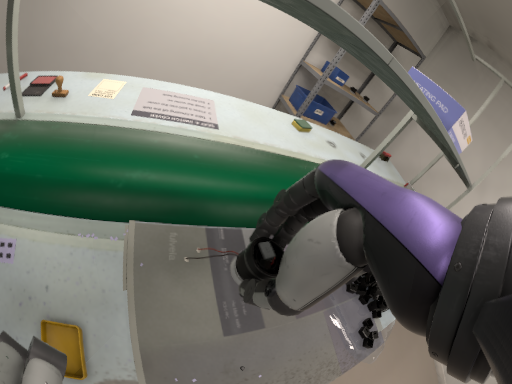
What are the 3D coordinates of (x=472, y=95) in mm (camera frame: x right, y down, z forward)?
(2411, -1075, 1271)

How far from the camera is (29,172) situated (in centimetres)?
28.3

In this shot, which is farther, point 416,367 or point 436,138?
point 416,367

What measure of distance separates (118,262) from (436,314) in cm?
41.3

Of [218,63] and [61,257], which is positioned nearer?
[61,257]

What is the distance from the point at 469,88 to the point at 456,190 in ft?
3.97

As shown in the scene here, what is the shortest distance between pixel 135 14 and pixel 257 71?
3.956ft

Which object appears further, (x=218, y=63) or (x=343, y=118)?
(x=343, y=118)

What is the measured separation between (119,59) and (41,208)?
168.3 centimetres

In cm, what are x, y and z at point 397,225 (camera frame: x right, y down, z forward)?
(6.8, 1.6, 8.5)

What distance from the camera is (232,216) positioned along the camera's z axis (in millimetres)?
489

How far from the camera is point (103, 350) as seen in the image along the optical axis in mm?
201

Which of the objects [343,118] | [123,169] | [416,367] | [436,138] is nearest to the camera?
[123,169]

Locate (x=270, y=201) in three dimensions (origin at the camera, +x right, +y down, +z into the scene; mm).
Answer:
(40, 26, 577)

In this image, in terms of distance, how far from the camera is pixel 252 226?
49.7 centimetres

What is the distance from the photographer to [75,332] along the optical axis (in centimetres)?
19.1

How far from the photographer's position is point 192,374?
241 mm

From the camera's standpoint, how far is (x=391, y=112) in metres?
2.32

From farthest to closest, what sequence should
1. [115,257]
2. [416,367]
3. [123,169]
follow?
[416,367], [123,169], [115,257]

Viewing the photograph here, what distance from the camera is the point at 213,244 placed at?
1.376 feet

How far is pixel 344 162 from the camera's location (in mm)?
174

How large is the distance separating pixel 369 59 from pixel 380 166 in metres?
1.22

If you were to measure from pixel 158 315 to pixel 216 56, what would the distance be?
6.099 feet
